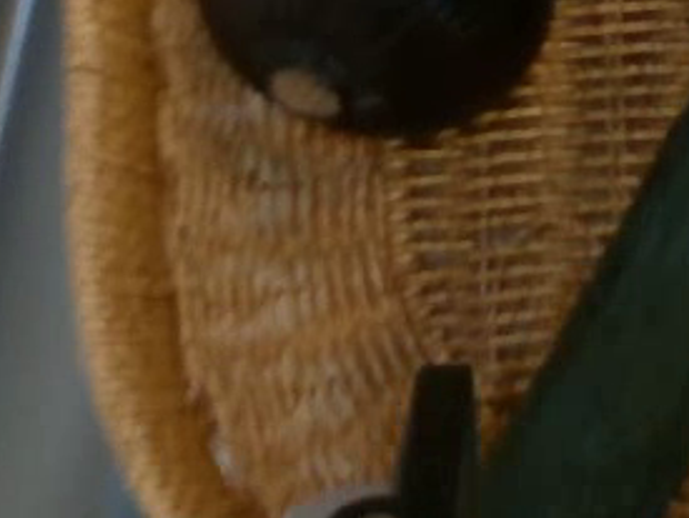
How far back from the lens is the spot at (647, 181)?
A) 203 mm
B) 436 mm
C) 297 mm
C) 297 mm
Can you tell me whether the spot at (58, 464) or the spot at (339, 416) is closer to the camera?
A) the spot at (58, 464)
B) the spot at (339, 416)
B) the spot at (339, 416)
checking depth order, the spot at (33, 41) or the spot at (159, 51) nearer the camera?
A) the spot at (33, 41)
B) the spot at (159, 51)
B) the spot at (159, 51)
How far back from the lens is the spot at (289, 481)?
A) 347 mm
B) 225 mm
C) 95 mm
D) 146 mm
A) 347 mm
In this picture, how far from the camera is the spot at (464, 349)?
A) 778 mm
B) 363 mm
B) 363 mm
